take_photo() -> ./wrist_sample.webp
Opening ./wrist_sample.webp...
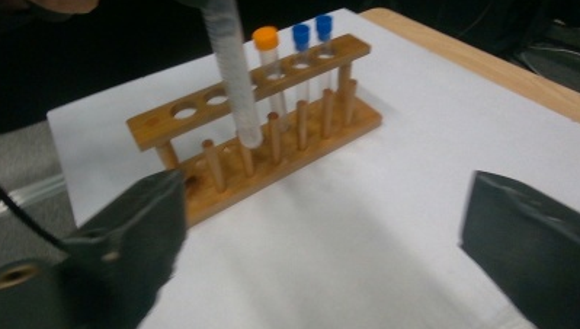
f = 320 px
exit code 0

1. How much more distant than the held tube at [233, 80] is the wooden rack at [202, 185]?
4.8 inches
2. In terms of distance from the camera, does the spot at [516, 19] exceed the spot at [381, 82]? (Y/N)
Y
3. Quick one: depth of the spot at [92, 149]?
14.1 inches
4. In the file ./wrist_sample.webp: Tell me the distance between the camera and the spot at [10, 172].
48.0 inches
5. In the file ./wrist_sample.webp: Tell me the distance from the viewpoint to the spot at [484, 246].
3.0 inches
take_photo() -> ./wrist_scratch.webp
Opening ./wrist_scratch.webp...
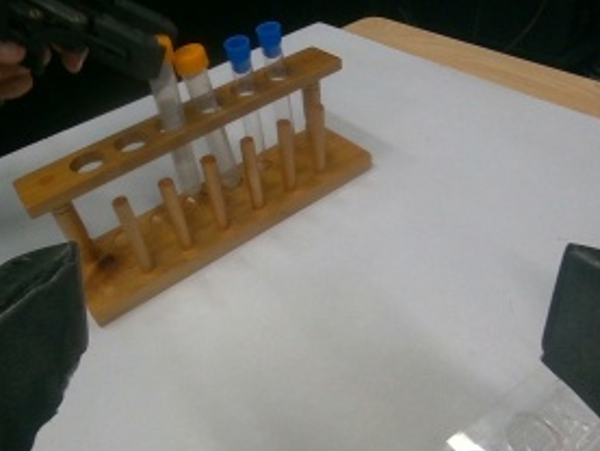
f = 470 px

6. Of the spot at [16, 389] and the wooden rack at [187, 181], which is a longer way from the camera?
the wooden rack at [187, 181]
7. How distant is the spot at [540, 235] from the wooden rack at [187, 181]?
9.6 inches
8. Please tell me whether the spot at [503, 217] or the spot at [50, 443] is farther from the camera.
the spot at [503, 217]
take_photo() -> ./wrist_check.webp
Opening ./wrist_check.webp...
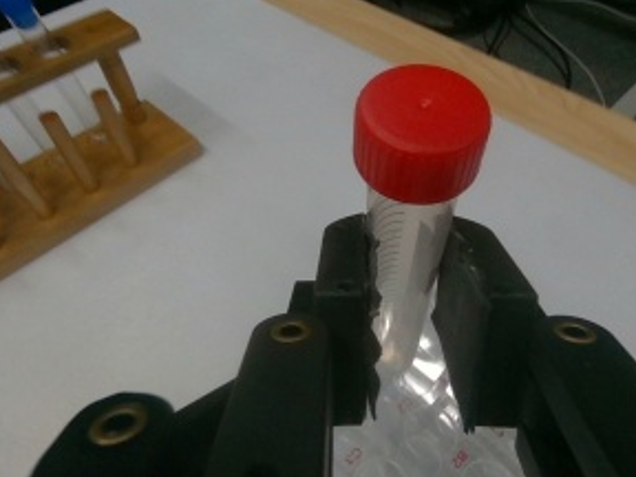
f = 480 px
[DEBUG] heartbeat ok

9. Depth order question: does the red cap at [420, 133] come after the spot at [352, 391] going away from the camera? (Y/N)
N
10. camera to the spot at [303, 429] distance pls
2.1 inches
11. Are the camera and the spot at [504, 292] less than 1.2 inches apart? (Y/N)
N
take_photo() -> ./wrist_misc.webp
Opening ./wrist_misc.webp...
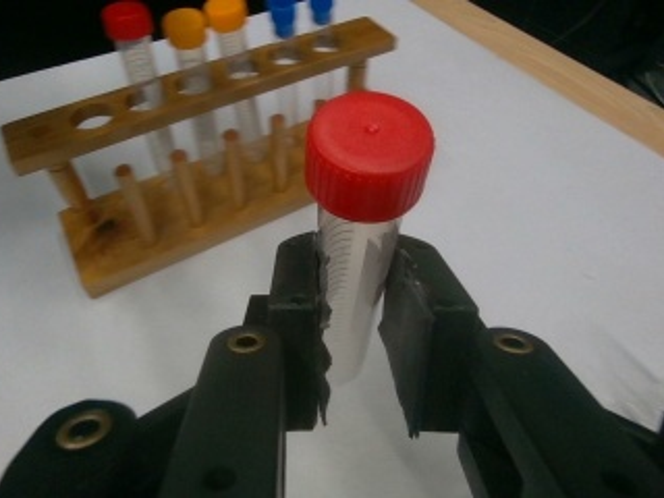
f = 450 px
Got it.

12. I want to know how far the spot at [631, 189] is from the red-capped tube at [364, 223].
14.0 inches
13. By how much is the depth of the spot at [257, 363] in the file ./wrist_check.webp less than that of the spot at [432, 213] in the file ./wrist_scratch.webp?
11.1 inches
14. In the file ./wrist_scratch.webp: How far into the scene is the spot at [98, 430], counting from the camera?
9.6 inches
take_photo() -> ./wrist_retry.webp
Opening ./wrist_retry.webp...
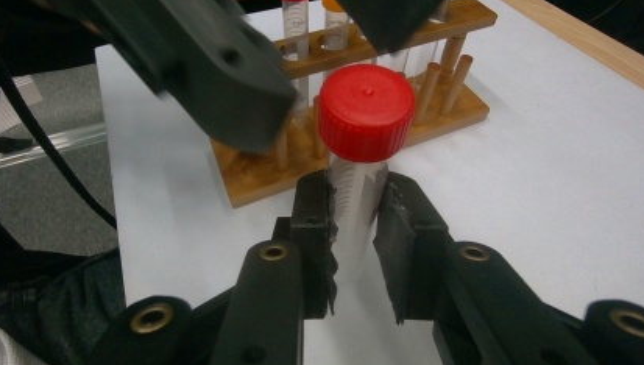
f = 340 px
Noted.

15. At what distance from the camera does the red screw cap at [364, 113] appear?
2.2 inches
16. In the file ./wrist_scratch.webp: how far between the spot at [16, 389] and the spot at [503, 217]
13.0 inches
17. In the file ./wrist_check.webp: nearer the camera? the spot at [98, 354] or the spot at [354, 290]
the spot at [354, 290]
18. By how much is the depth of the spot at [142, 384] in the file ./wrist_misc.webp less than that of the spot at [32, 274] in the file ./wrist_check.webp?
2.4 inches
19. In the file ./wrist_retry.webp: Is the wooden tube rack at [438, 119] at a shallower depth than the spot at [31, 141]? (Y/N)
Y
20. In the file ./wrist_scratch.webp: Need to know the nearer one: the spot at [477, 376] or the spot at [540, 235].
the spot at [477, 376]
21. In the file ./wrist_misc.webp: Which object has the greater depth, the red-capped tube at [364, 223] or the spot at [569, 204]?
the spot at [569, 204]
